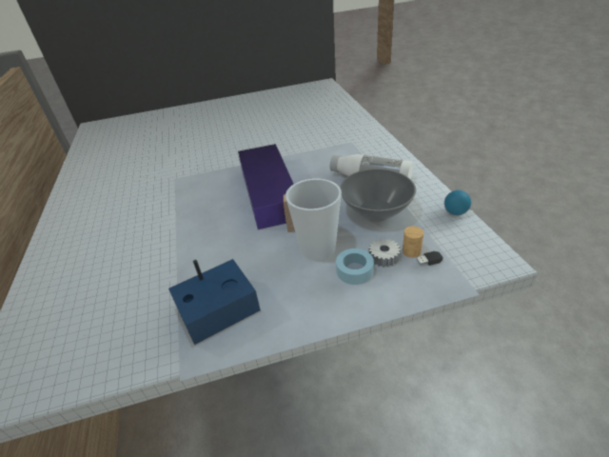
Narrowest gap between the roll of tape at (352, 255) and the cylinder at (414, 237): 5.2 cm
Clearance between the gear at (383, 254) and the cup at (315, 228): 4.8 cm
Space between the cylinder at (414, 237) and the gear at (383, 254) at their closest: 0.6 cm
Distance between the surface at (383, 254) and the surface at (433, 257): 6.7 cm
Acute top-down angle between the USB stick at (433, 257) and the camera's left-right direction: 13°
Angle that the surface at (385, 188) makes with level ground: 50°
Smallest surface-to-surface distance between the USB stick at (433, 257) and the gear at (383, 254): 2.3 cm
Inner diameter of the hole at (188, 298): 1.4 cm
